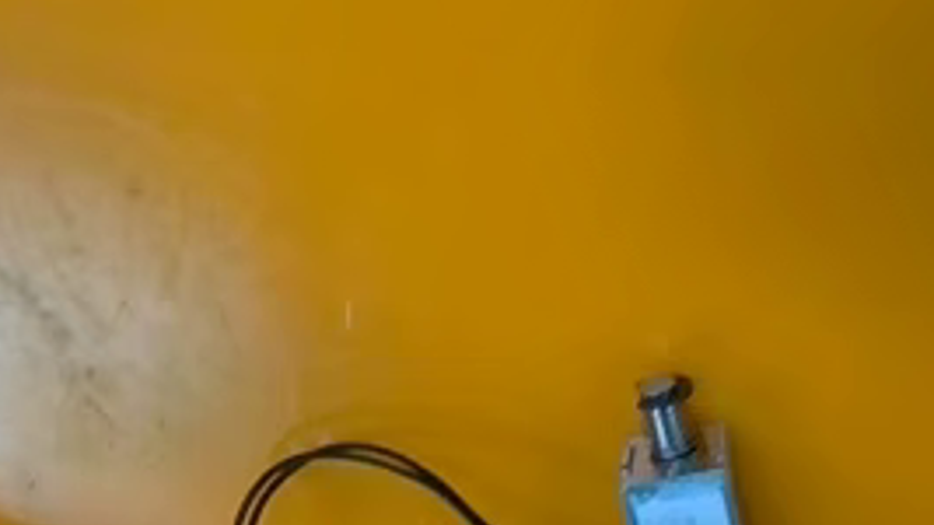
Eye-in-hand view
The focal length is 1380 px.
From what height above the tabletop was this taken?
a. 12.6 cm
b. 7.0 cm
a.
